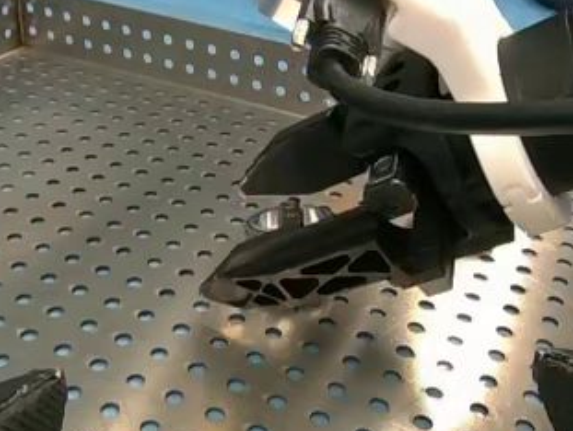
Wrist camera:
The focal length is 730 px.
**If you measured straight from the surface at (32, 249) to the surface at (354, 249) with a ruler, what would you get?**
Estimated: 0.135 metres.

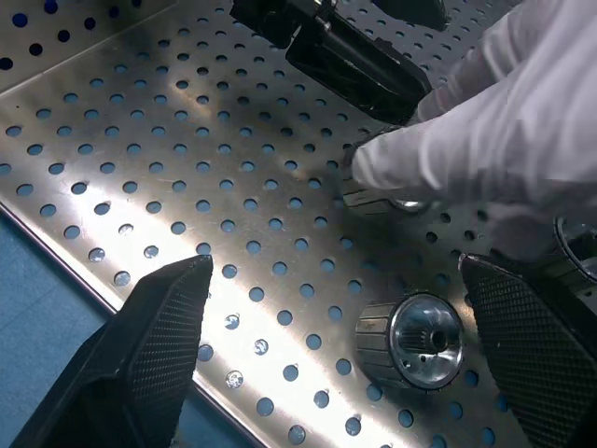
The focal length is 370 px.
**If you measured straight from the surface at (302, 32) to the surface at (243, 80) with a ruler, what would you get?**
Estimated: 0.074 metres.

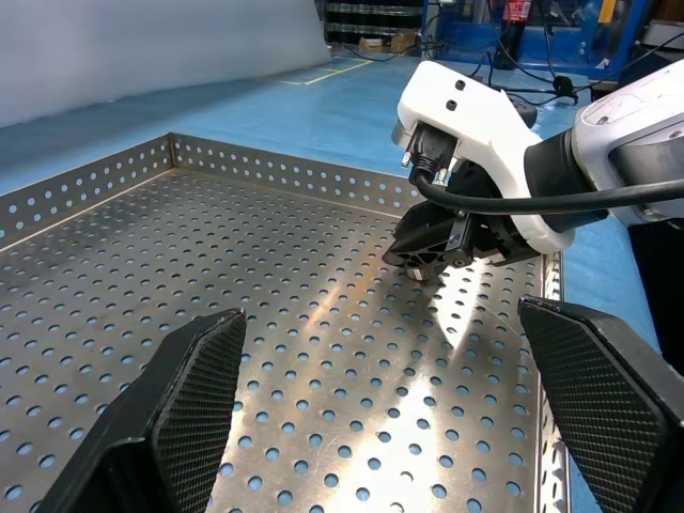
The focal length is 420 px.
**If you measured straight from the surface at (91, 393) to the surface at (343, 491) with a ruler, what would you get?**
Estimated: 0.135 metres.

